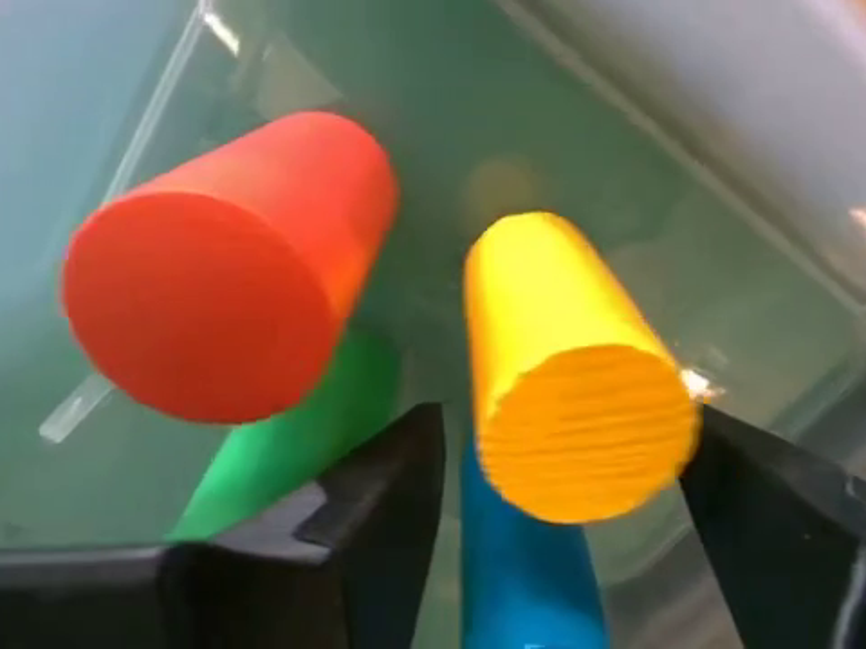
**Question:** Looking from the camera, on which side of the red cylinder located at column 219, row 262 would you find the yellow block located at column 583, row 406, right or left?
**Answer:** right

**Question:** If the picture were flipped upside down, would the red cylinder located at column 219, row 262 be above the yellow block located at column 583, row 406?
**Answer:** no

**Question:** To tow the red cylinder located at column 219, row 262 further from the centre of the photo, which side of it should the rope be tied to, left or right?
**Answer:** left

